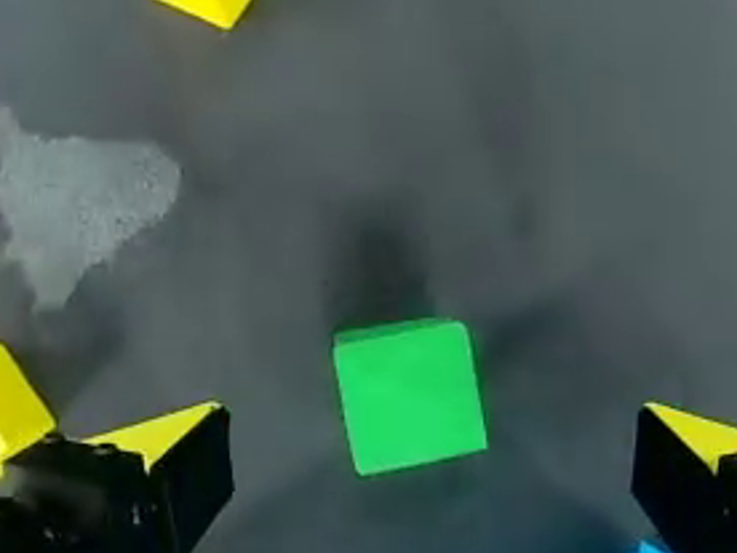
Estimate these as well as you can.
the green cube measured width (cm): 3.0
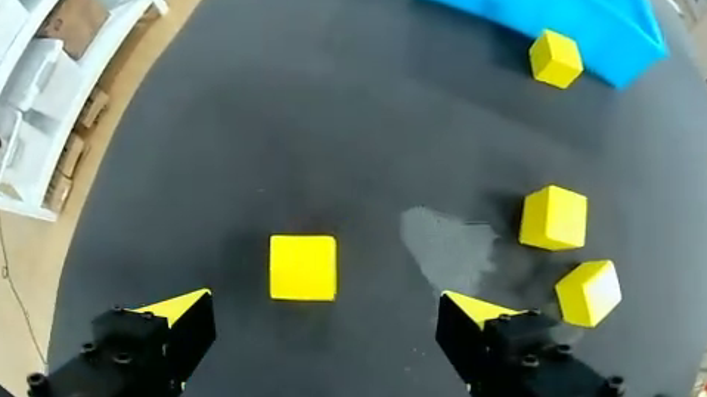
the yellow cube measured width (cm): 3.2
